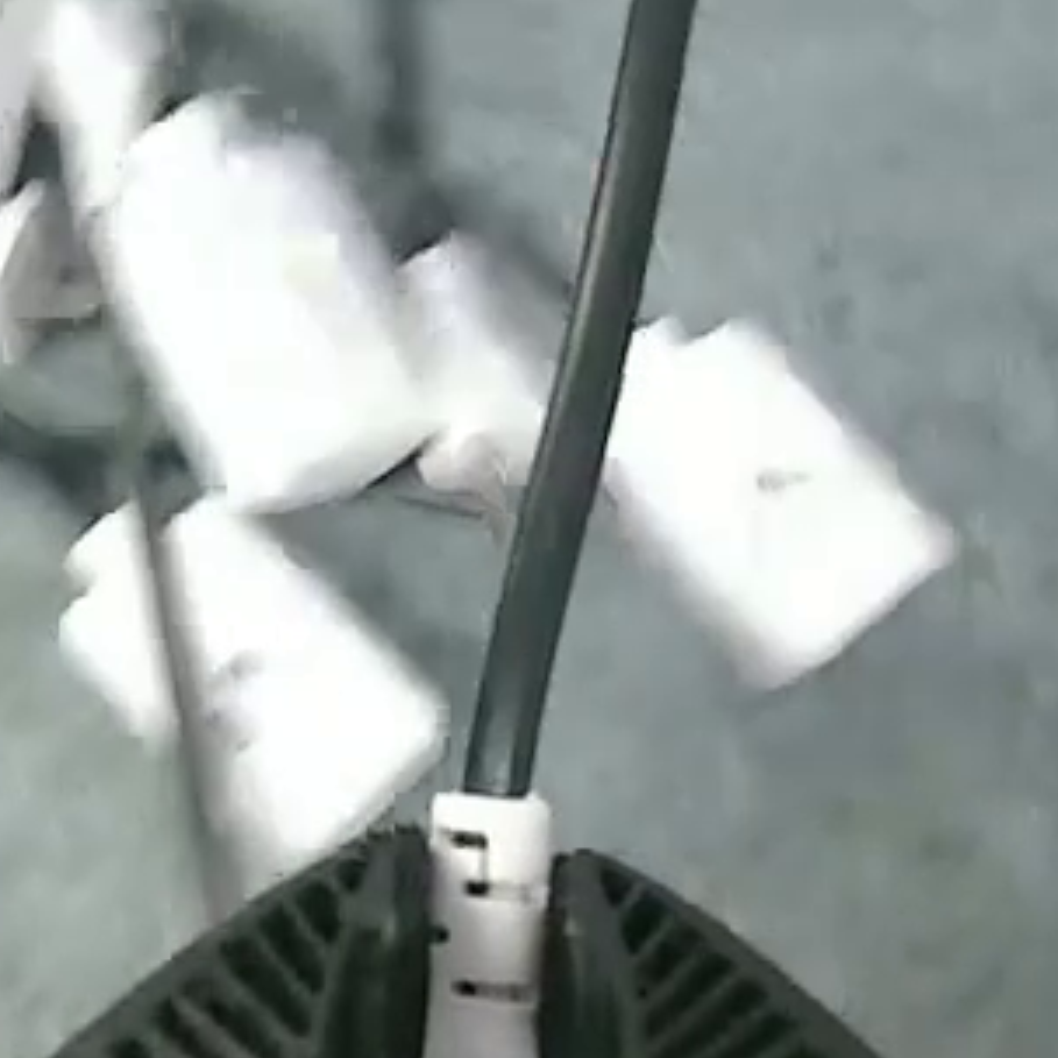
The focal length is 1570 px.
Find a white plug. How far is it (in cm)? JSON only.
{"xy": [249, 274], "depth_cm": 21.8}
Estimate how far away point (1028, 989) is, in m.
0.24
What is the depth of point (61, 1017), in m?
0.22
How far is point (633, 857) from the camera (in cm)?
23.9
